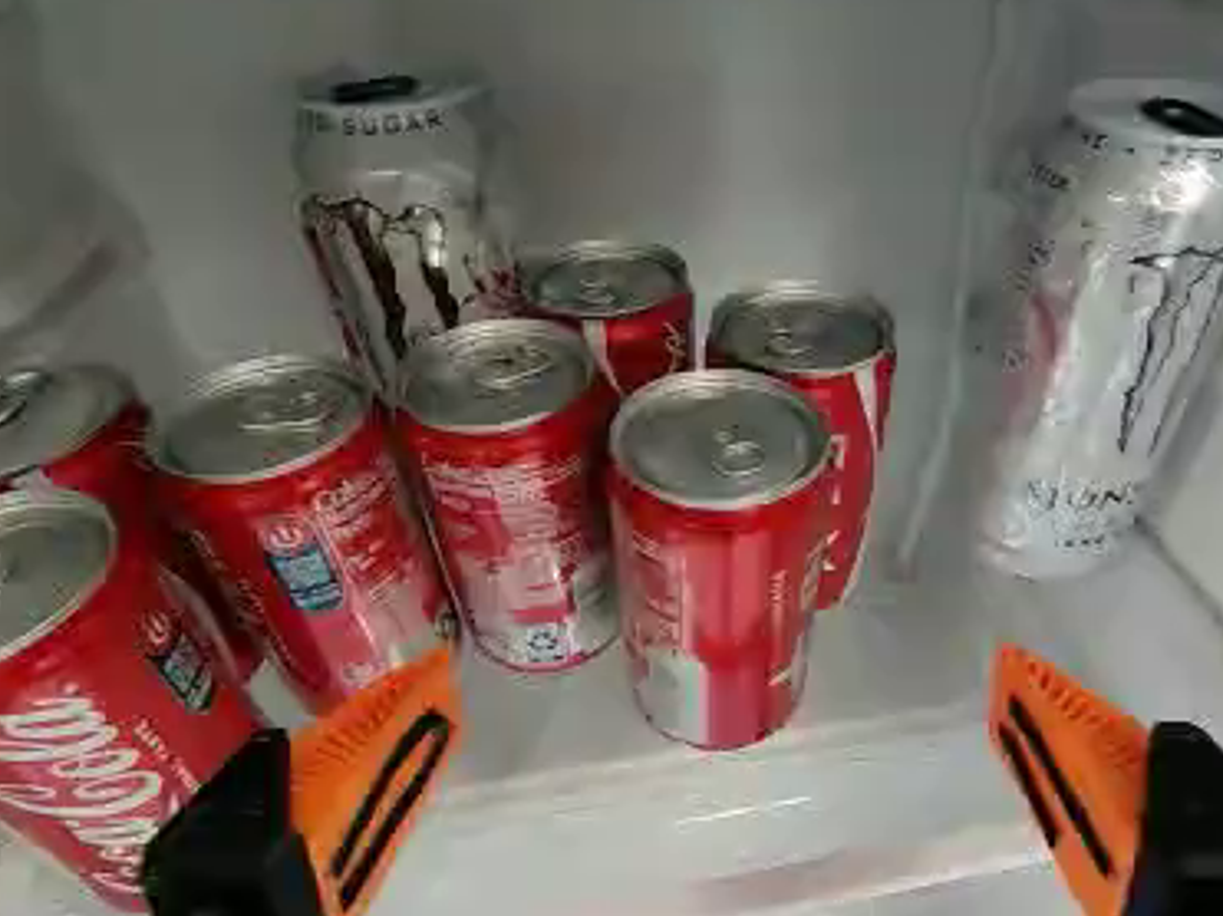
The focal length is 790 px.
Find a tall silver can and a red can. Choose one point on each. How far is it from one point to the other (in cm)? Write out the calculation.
Tall silver can: at (1142, 229), depth ~ 20.1 cm
Red can: at (14, 644), depth ~ 14.8 cm
Gap in the image plane ~ 26.2 cm
Depth gap = 20.1 - 14.8 = 5.3 cm
Total distance = sqrt(gap in the image plane**2 + depth gap**2) = sqrt(26.2**2 + 5.3**2) = 26.7 cm
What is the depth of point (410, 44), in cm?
30.5
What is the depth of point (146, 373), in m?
0.322
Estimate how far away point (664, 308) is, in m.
0.250
